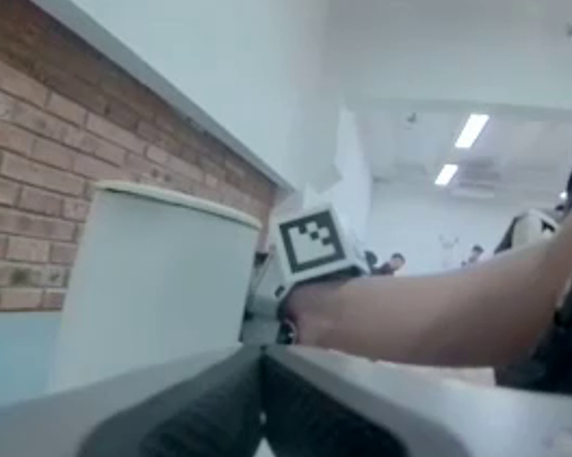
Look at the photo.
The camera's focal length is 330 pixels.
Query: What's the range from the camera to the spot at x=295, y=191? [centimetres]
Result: 203.0 centimetres
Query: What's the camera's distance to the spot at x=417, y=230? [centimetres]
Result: 537.2 centimetres
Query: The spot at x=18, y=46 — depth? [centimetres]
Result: 48.7 centimetres
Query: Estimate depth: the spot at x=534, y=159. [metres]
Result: 4.454 metres
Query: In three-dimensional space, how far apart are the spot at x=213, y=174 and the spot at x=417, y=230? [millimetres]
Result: 4747 millimetres
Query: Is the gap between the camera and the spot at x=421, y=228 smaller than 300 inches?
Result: Yep
